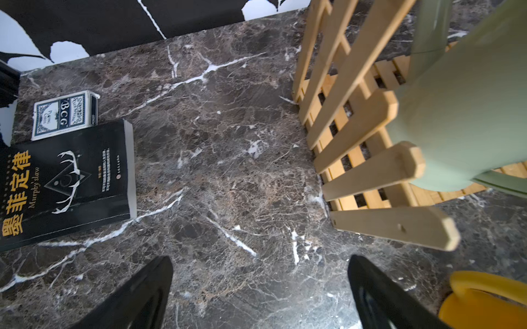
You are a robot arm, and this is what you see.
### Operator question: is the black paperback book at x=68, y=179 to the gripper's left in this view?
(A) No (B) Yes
B

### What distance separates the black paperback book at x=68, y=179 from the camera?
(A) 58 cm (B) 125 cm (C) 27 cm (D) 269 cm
C

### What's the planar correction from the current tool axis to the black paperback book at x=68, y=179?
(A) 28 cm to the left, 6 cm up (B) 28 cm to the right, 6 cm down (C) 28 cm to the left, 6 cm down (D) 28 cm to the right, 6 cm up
C

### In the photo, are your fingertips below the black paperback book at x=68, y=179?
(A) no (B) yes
B

